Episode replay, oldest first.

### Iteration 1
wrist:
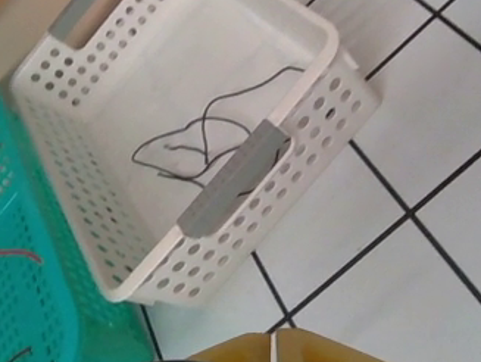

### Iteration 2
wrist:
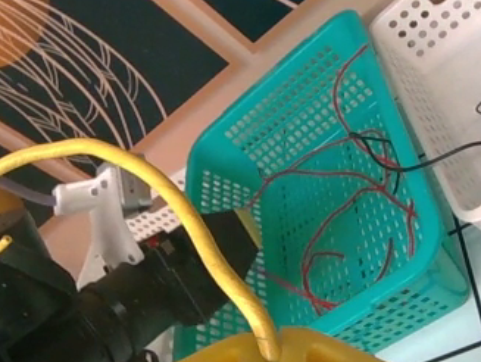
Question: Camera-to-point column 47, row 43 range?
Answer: around 0.735 metres

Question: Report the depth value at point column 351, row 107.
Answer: around 0.656 metres

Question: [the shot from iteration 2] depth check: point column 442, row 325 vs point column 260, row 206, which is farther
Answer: point column 260, row 206

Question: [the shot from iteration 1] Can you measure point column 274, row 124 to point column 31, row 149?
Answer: around 0.227 metres

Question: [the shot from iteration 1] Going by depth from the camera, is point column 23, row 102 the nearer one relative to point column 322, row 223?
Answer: nope

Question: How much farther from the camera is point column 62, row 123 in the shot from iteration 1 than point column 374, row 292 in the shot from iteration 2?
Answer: 0.178 metres

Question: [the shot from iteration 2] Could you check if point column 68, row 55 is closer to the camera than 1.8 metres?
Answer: yep

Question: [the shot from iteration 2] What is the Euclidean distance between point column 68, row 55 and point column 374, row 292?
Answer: around 0.538 metres

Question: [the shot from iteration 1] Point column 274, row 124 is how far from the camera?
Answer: around 0.321 metres

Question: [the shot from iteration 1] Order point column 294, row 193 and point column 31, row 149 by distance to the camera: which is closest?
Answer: point column 294, row 193

